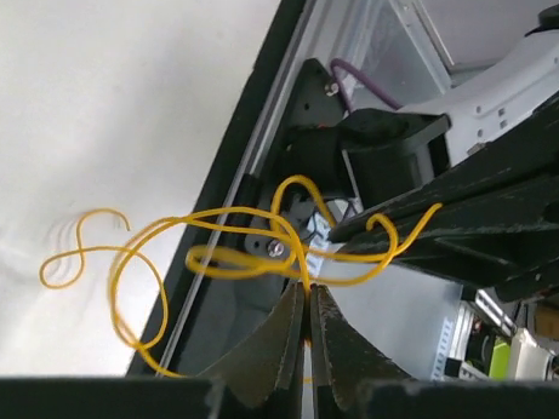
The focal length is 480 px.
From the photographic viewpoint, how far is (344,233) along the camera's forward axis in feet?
0.625

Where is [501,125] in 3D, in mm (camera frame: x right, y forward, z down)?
(183, 384, -70)

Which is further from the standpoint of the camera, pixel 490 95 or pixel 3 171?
pixel 490 95

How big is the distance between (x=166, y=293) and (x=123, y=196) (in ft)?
0.259

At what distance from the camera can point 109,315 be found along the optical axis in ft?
1.051

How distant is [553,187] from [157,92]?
27.0 centimetres

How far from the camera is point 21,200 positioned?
0.918 ft

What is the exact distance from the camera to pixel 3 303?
0.273m

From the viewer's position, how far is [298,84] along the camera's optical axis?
0.446m

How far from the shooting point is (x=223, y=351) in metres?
0.389

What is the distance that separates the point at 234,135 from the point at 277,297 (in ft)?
0.487

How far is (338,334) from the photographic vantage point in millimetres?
97

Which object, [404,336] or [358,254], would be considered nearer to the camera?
[358,254]

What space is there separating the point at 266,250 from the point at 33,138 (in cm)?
20.0

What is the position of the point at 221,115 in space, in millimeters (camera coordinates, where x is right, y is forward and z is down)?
(-46, 388, -74)

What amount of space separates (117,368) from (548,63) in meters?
0.425

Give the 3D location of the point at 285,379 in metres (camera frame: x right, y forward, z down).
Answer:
(0.001, 0.075, 0.027)

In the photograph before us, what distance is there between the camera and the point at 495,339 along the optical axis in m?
0.851

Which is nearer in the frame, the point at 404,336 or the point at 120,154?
the point at 120,154

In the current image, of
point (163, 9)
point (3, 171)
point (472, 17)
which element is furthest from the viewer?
point (472, 17)

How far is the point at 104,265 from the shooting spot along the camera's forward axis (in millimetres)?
318

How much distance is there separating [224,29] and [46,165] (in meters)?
0.179

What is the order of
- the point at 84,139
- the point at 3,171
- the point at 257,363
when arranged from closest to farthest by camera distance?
the point at 257,363 < the point at 3,171 < the point at 84,139
